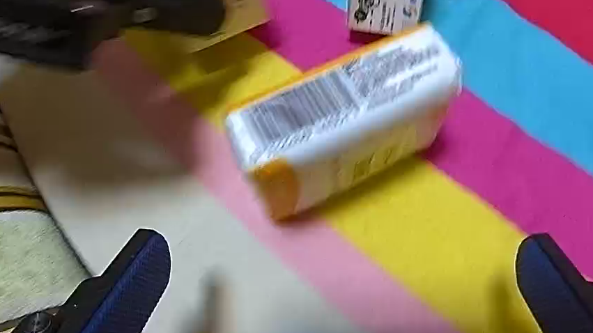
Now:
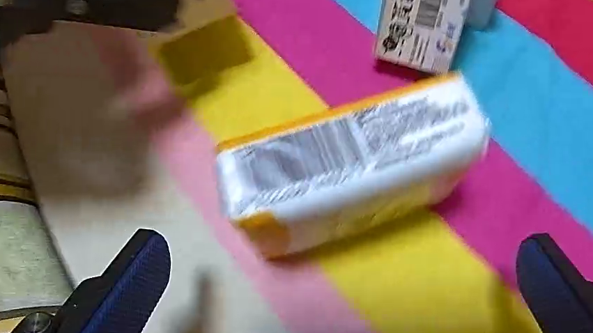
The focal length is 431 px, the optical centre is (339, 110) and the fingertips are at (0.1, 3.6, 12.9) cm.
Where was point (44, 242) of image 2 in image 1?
[60, 243]
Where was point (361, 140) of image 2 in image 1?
[351, 87]
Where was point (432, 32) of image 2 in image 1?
out of view
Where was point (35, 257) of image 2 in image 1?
[54, 259]
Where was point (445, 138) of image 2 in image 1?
[424, 77]
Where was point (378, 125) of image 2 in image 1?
[364, 73]
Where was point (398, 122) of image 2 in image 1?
[381, 68]
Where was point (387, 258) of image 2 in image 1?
[385, 204]
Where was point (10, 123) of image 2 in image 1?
[10, 140]
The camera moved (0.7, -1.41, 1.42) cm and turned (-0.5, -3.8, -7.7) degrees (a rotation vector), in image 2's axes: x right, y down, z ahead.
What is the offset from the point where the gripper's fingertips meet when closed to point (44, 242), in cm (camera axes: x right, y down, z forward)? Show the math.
In image 1: (60, 243)
Lens distortion: too large to triangulate
Depth by eye ≈ 13.5 cm
Right of the camera ≈ -11.7 cm
Down from the camera ≈ 5.2 cm
From the fingertips = (right, down, depth) - fingertips = (-11.7, 5.2, 13.5) - (0.1, 3.6, 12.9) = (-11.8, 1.6, 0.6) cm
Between the fingers? no
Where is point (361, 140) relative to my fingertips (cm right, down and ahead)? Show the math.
In image 1: (351, 87)
Lens distortion: small
Corrected for the turn = (351, 87) rotated by (0.5, 3.8, 7.7) degrees = (383, 87)
Disparity in y = 87 - 140 = -53 px
Pixels from centre = 87 - 110 = -23 px
Depth = (focal length · move down - pixels from centre · move ahead) / disparity = (431 · (-1.41) - (-23) · 1.42) / (-53) = (-607.71 - (-32.66)) / (-53) = -575.05 / (-53) = 10.8 cm
Right of the camera = (x - centre x) · depth / focal length = (361 - 339) · 10.8 / 431 = 0.6 cm
Down from the camera = (y - centre y) · depth / focal length = (140 - 110) · 10.8 / 431 = 0.8 cm
From the fingertips = (right, down, depth) - fingertips = (0.6, 0.8, 10.8) - (0.1, 3.6, 12.9) = (0.5, -2.8, -2.1) cm
Between the fingers? no
